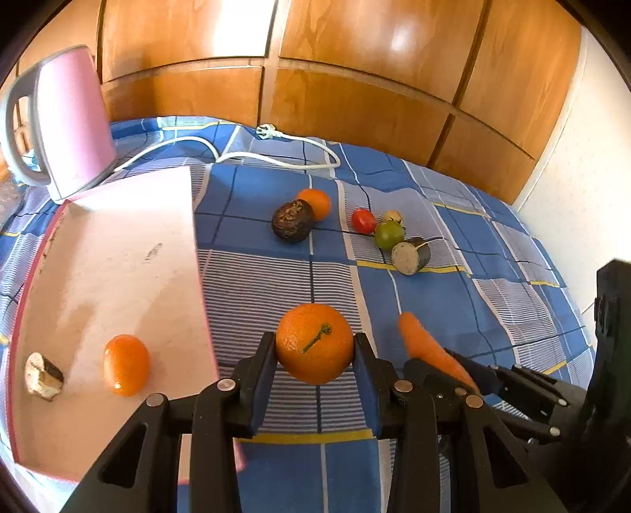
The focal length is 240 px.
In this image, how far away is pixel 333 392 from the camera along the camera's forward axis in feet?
0.48

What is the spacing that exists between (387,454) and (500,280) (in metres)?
0.27

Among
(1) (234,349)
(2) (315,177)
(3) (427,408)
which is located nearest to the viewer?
(3) (427,408)

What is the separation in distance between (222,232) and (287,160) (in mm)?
170

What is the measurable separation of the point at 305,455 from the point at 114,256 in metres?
0.23

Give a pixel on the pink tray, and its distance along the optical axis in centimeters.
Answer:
[118,253], 17.5 centimeters

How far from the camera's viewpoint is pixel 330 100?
367 millimetres

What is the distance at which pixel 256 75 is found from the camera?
316 millimetres

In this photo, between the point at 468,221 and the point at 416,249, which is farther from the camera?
the point at 468,221

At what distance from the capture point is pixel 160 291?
0.16 meters

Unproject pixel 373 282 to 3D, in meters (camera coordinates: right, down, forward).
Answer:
(0.056, 0.008, 0.220)

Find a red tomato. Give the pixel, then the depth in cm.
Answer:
(364, 220), 25.3 cm

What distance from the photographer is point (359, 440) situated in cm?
12.5

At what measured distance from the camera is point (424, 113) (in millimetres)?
380

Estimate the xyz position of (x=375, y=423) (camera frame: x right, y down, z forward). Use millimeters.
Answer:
(20, 49, 66)

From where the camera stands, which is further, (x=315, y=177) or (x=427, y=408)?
(x=315, y=177)

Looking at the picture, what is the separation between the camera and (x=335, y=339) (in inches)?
4.05

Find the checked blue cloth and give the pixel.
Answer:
(414, 292)

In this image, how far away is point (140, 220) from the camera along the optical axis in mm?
205

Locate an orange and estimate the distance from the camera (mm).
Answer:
(314, 342), 100 mm

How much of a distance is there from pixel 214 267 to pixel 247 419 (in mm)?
152

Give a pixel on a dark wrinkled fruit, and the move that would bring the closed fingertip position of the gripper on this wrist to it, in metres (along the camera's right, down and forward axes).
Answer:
[293, 221], offset (-0.018, -0.083, 0.088)

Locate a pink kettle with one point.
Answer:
(71, 118)
